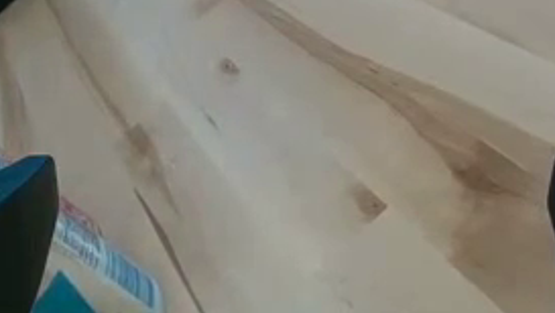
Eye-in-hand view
The z-distance from the camera to the spot at [423, 137] is 284 millimetres.
The vector from the spot at [423, 137] to the spot at [360, 206] has a length of 40 millimetres.
Of the spot at [214, 35] and the spot at [3, 277], the one farther from the camera is the spot at [214, 35].
The spot at [525, 173] sits 250 millimetres from the camera.
In camera coordinates, the spot at [452, 21] has a depth of 316 millimetres.
